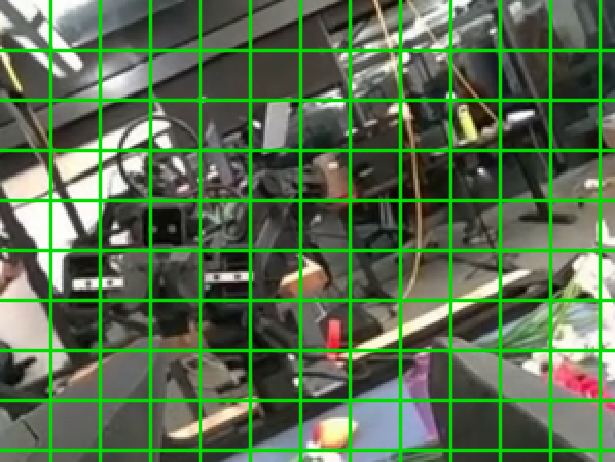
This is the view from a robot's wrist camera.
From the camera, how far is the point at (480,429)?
0.09 metres
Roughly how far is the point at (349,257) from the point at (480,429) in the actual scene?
4.53 metres
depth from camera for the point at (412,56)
4.89 metres
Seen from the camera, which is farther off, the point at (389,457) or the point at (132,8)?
The point at (132,8)
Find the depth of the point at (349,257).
4.61 metres
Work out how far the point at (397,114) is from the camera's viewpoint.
4.16 metres
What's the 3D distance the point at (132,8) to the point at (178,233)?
4.25 metres
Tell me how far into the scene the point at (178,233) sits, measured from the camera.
0.64 metres
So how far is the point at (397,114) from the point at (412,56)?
0.94 metres
